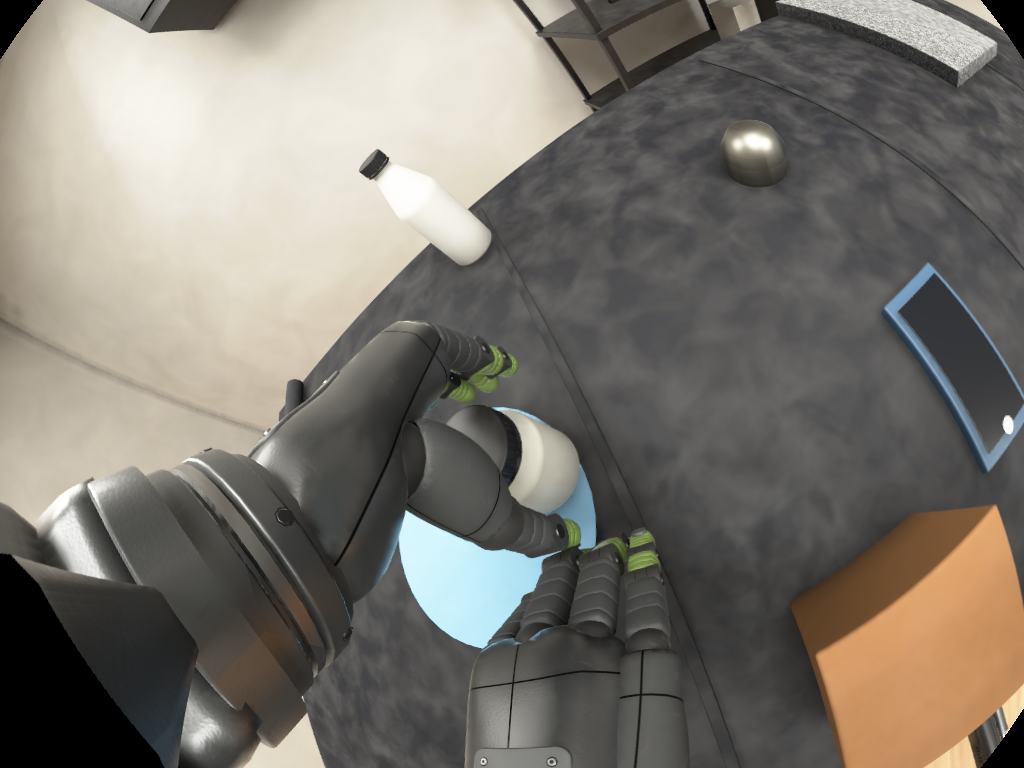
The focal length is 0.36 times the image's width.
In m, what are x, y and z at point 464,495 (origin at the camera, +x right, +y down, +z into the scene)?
(-0.014, 0.032, 0.101)

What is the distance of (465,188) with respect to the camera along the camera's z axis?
143.9cm

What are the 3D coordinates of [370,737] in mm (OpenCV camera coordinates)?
(-177, 442, 278)

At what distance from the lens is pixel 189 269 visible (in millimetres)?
1182

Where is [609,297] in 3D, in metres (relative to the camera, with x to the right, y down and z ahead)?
(0.085, -0.075, 0.304)

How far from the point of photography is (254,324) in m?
1.576

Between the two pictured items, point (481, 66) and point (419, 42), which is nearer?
point (419, 42)

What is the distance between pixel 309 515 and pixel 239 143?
161.7cm

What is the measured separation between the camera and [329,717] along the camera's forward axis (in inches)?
12.83

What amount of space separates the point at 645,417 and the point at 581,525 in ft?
0.299

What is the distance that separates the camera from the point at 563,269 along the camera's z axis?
34.6 centimetres

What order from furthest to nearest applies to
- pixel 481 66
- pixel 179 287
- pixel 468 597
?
pixel 179 287 → pixel 481 66 → pixel 468 597

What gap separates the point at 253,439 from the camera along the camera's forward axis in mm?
2122

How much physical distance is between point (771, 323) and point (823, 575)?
175 millimetres

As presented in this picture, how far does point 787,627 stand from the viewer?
0.469ft

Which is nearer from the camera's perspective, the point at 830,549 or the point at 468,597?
the point at 830,549

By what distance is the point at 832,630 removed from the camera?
0.267ft

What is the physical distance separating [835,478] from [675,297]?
0.595 ft

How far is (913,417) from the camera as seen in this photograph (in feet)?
0.430

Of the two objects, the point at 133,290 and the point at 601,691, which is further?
the point at 133,290

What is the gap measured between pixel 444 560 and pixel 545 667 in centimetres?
24.5

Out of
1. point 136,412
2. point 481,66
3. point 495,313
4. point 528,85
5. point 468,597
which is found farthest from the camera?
point 136,412

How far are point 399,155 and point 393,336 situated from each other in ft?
4.863
